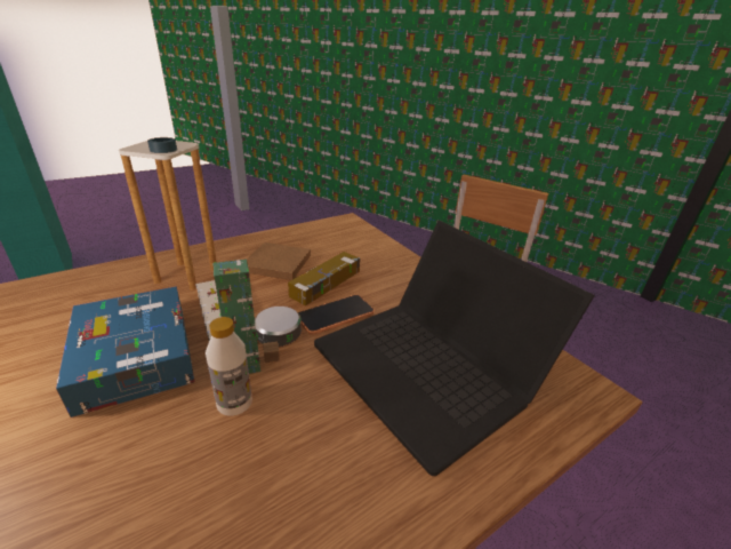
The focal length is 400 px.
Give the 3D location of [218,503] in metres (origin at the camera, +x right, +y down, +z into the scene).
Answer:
(-0.175, 0.274, 0.474)

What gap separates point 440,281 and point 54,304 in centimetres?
76.5

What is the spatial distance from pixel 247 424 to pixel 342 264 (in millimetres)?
426

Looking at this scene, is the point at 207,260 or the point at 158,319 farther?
the point at 207,260

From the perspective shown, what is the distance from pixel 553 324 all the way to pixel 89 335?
0.724 metres

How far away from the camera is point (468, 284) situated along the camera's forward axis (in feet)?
2.347

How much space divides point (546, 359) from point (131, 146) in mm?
819

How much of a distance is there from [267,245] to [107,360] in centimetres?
48.9

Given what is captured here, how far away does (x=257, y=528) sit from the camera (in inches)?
17.80

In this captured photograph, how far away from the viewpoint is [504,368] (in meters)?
0.650

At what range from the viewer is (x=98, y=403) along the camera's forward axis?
575mm

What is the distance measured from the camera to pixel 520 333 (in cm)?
63.8

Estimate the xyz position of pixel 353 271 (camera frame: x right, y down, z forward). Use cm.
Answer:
(-2.8, -0.7, 93.4)

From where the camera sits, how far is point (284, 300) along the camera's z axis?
841 millimetres

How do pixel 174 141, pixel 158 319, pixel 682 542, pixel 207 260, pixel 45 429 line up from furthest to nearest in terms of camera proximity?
pixel 682 542, pixel 207 260, pixel 174 141, pixel 158 319, pixel 45 429

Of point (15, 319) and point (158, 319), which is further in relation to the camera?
point (15, 319)

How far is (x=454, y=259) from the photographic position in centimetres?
74.4

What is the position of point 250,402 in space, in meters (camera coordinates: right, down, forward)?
(-0.174, 0.193, 0.600)

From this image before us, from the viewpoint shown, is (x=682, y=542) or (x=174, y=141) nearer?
(x=174, y=141)

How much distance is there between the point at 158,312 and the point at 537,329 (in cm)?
63.2

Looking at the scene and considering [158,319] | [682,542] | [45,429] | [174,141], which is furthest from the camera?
[682,542]

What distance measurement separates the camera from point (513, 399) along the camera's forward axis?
620mm

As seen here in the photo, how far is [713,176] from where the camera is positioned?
2217 mm
